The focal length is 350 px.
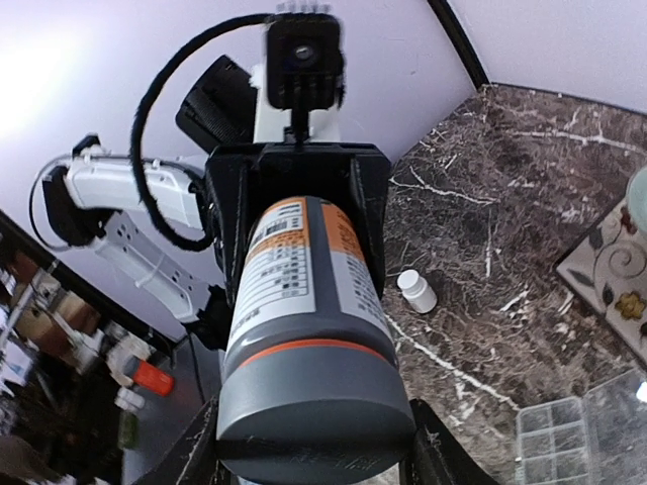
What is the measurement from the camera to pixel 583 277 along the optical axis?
0.30m

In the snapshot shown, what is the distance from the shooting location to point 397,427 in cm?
7.2

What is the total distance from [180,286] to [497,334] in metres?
0.42

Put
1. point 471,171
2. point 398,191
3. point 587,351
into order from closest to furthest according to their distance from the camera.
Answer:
point 587,351
point 471,171
point 398,191

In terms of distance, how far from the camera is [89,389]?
3.07 m

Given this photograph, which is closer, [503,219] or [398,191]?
[503,219]

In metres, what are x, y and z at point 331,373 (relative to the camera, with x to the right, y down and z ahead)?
(0.004, 0.028, 0.071)

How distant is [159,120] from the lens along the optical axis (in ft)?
1.90

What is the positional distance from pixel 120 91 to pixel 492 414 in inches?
29.41

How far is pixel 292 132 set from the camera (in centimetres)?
19.3

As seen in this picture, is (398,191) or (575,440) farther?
(398,191)

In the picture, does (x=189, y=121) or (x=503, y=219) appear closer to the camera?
(x=189, y=121)

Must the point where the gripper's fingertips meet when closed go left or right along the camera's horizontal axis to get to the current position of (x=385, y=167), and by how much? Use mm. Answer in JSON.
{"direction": "right", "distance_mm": 37}

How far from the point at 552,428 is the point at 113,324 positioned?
1.09 metres

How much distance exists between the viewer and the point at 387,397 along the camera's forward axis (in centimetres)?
7.0

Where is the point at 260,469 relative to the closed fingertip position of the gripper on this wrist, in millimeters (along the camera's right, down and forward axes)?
(-14, 6, -18)

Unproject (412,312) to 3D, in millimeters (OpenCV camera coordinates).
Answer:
(133, 93, 447)

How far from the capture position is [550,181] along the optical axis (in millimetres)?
416

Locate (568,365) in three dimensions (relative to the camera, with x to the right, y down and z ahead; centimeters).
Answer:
(25.5, 12.2, 26.8)

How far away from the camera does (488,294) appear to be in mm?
386

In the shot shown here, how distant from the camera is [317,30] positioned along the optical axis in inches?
5.23

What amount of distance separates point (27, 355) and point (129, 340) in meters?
2.98

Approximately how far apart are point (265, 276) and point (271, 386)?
0.04 meters

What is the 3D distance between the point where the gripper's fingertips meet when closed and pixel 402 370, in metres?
0.34

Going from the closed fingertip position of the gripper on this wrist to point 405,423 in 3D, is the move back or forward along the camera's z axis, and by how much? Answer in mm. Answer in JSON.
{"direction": "back", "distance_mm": 22}

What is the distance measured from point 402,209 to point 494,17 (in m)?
0.45

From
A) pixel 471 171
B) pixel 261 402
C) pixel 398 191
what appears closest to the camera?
pixel 261 402
